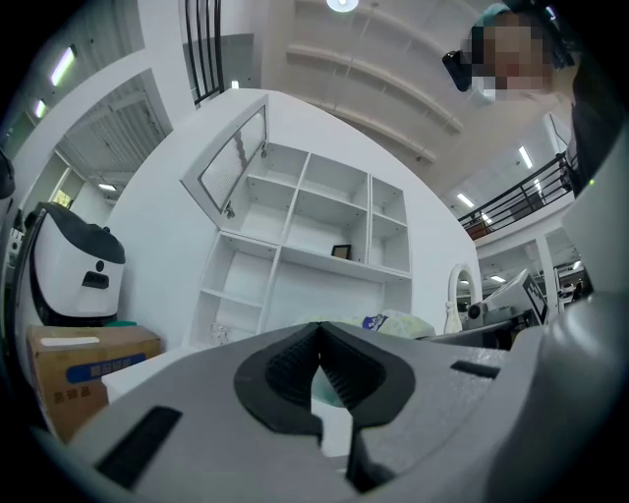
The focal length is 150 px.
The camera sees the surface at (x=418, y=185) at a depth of 140.8 centimeters.
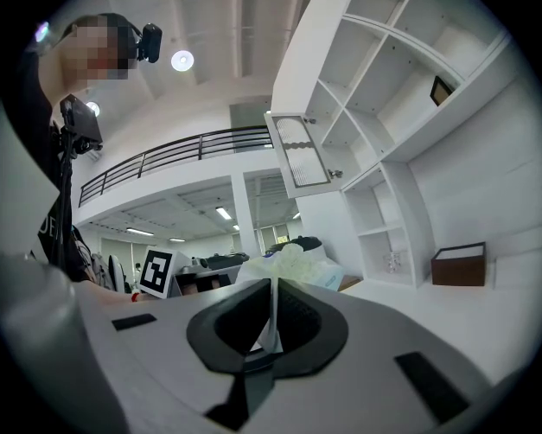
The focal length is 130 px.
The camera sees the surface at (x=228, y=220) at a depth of 457.0 centimeters.
